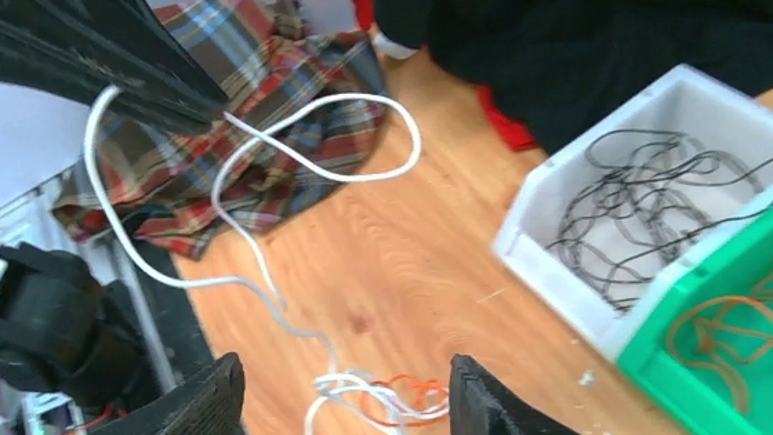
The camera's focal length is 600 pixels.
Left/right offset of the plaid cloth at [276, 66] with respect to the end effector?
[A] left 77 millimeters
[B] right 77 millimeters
A
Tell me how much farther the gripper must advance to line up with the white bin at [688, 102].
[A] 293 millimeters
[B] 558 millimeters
A
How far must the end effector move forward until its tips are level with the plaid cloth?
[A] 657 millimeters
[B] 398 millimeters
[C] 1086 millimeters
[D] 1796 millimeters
B
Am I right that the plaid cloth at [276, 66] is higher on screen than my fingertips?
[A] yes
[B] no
A
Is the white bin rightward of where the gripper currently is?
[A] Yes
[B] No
A
